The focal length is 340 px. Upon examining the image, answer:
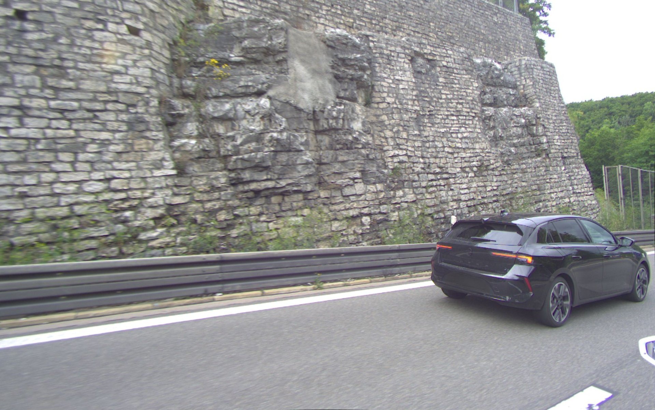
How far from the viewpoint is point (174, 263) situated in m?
5.43

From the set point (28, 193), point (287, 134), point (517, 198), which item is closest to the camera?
point (28, 193)

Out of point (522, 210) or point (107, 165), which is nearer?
point (107, 165)

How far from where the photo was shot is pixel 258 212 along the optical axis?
715 cm

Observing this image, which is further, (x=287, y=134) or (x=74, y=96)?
(x=287, y=134)

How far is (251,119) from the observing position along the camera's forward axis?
289 inches

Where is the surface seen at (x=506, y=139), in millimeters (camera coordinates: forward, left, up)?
(13633, -7142, 2634)

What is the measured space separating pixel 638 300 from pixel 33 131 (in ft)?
34.1

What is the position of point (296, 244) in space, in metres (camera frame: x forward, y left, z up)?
(7.25, 0.73, -0.77)

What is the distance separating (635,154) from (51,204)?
3719 inches

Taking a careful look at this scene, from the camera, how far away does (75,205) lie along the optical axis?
18.4 ft

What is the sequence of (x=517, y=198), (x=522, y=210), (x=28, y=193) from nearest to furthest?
(x=28, y=193), (x=522, y=210), (x=517, y=198)

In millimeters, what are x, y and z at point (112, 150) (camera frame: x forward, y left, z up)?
(6060, 3932, 986)

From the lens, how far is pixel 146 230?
6.06 metres

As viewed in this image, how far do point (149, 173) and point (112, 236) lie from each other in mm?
1268

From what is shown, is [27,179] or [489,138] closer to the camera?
[27,179]

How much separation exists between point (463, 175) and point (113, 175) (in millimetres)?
9812

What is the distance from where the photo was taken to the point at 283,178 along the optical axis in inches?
295

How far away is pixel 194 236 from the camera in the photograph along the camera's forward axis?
5983 millimetres

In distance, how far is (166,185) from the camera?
638 cm

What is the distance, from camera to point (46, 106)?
568cm

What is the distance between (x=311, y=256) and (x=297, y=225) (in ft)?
3.14

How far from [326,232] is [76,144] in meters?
5.09
